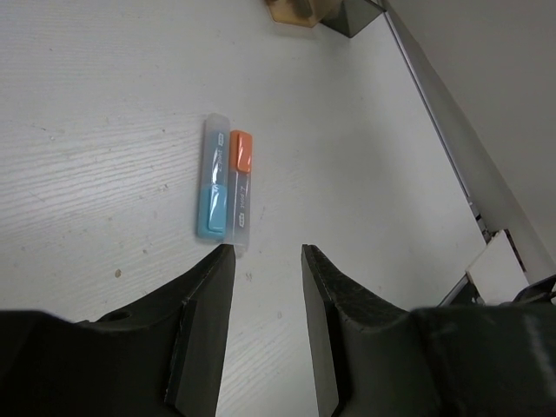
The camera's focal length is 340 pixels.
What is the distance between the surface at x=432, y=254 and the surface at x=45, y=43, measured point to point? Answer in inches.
About 19.5 in, straight-line.
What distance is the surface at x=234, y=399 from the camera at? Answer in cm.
Close to 26.5 cm.
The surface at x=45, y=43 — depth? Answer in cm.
Its depth is about 25.5 cm.
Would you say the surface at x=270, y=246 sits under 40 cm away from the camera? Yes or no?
Yes.
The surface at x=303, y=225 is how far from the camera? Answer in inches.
The depth is 14.1 in.
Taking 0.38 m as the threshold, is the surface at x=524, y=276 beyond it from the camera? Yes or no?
Yes.
